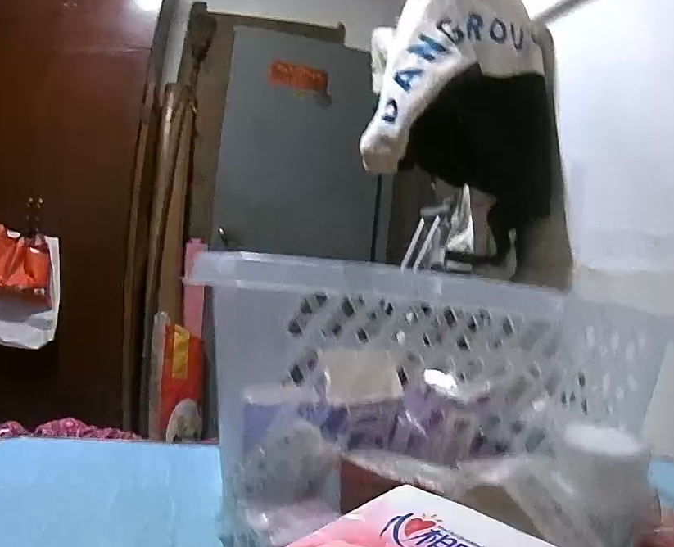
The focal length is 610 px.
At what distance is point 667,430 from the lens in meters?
0.957

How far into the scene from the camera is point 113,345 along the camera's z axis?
2.249 metres

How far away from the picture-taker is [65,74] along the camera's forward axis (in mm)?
2204

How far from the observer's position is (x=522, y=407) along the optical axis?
30.4 centimetres

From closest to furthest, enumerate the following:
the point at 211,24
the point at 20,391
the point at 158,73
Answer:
the point at 20,391, the point at 158,73, the point at 211,24

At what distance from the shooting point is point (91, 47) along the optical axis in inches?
87.58

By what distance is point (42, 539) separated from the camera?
237 mm

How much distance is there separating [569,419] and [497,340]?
6.6 centimetres

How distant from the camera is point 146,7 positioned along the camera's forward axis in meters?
2.276

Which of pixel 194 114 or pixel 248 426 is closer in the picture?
pixel 248 426

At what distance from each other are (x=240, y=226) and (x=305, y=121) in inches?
22.28

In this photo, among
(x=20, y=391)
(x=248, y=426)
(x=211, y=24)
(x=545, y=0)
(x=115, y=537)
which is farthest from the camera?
(x=211, y=24)

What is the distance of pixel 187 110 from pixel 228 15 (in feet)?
1.833

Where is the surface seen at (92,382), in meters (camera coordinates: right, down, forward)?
(-0.956, 0.383, 2.222)

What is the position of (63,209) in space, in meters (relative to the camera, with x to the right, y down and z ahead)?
(-1.052, -0.295, 2.208)

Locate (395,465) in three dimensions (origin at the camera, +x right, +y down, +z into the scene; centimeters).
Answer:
(2.6, 8.6, 26.4)

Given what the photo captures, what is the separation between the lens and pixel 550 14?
150.6cm

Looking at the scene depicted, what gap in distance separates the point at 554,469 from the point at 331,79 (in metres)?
2.753

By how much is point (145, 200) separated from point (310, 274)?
2369mm

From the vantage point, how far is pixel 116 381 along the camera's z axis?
2.248 metres

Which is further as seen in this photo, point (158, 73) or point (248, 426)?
point (158, 73)

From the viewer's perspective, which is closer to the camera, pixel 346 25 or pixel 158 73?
pixel 158 73

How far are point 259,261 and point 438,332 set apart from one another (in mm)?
91
